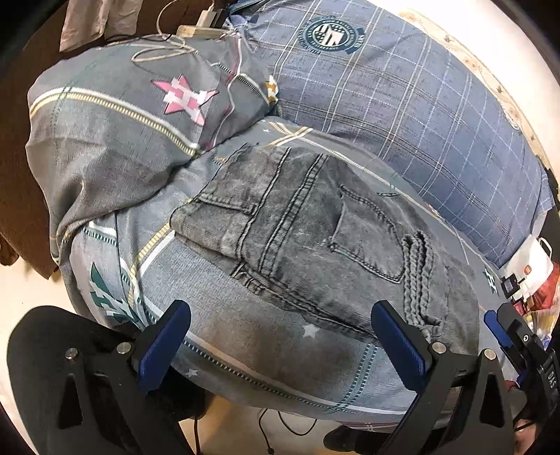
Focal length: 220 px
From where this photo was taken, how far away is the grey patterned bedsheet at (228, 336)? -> ~0.157 m
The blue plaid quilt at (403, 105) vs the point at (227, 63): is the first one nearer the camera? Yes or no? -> no
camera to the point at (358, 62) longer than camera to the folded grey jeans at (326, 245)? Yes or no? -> yes
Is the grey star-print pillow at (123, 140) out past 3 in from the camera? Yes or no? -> yes
